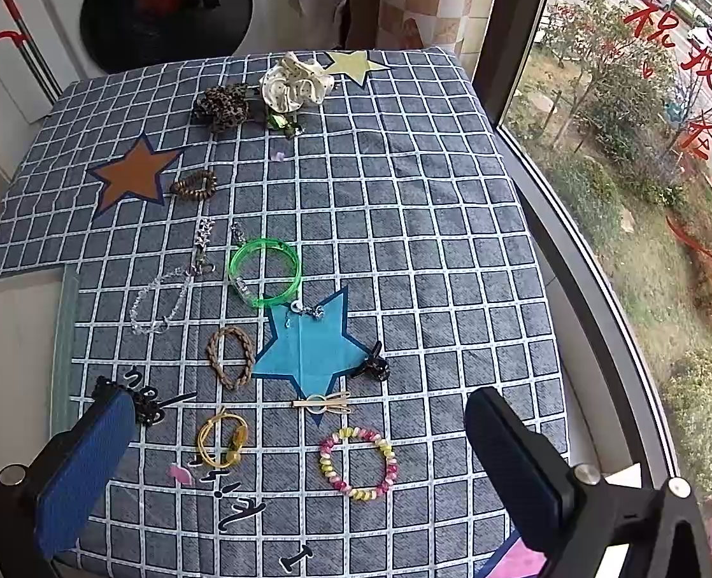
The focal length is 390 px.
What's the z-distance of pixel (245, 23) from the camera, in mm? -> 916mm.
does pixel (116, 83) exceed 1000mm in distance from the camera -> No.
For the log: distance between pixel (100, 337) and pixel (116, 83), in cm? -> 50.3cm.
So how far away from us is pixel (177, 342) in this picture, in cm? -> 36.7cm.
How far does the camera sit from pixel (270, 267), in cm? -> 41.1cm.
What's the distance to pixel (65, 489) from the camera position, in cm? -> 5.7cm.
